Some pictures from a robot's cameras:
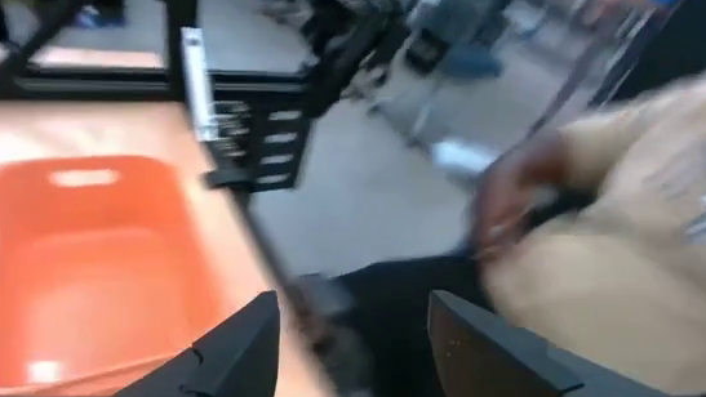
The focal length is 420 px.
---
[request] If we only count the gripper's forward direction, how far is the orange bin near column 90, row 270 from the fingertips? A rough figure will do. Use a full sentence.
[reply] The orange bin near column 90, row 270 lies ahead of the gripper tips, along the gripper axis, by 233 mm.
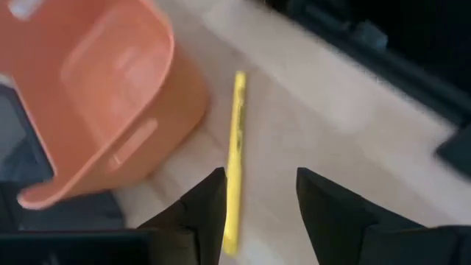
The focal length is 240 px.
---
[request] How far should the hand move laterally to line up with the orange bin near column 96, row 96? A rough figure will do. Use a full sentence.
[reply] Compared with the fingertips, the orange bin near column 96, row 96 sits off to the side by 161 mm left.
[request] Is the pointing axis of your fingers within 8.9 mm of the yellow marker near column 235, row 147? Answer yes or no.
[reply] no
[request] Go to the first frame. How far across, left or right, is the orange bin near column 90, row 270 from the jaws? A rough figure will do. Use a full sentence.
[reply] The left/right gap between the gripper fingers and the orange bin near column 90, row 270 measures 204 mm left.
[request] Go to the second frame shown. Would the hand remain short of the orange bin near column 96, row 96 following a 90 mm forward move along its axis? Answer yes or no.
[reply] yes
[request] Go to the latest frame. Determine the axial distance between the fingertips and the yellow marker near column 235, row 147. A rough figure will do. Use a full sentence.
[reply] Counting only the direction the gripper points, the yellow marker near column 235, row 147 is ahead of the jaw tips by 76 mm.
